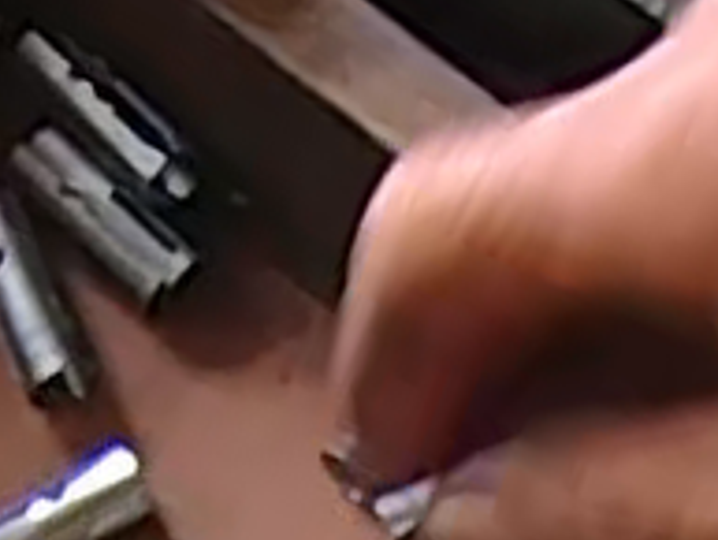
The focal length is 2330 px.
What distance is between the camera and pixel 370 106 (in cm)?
34.0

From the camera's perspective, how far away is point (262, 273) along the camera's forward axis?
1.270 feet

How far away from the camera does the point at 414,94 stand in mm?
339

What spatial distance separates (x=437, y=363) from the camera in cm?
27.2

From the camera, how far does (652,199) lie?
24.0 cm

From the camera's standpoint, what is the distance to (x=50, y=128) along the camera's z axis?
390 mm

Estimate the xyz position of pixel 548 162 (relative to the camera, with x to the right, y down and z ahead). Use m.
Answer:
(0.020, -0.012, 0.249)

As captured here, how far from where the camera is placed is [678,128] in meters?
0.239

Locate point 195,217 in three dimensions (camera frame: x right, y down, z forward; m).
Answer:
(-0.027, -0.009, 0.387)

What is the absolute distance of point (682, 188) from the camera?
9.40 inches

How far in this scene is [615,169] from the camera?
0.794 feet

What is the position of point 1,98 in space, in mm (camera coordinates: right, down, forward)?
(-59, -29, 393)
